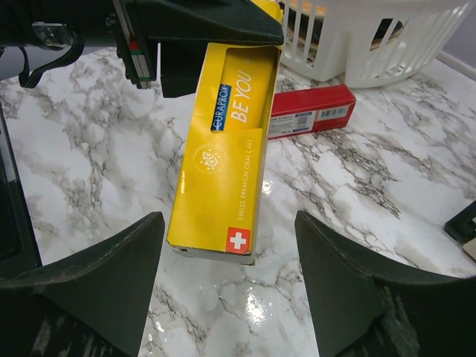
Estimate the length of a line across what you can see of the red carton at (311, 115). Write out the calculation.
Real size ≈ 6.0 cm
Edge pixels: (308, 89), (314, 131)
Size in pixels = √((314 - 308)² + (131 - 89)²) = 42 px
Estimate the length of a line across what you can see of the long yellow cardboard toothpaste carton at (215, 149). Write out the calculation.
Real size ≈ 3.6 cm
Edge pixels: (186, 146), (264, 156)
Size in pixels = √((264 - 186)² + (156 - 146)²) = 79 px
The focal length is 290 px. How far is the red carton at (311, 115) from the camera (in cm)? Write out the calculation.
Distance from the camera = focal length · real size / size in pixels = 290 · 6.0 / 42 = 41.4 cm
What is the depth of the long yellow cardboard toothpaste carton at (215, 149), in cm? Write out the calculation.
Distance from the camera = focal length · real size / size in pixels = 290 · 3.6 / 79 = 13.2 cm
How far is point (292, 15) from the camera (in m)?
0.43
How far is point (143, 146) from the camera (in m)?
0.41
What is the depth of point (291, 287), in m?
0.30
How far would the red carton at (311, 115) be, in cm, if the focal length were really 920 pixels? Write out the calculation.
Distance from the camera = focal length · real size / size in pixels = 920 · 6.0 / 42 = 131.4 cm
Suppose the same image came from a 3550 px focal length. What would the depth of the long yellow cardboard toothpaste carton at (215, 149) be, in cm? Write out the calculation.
Distance from the camera = focal length · real size / size in pixels = 3550 · 3.6 / 79 = 161.8 cm
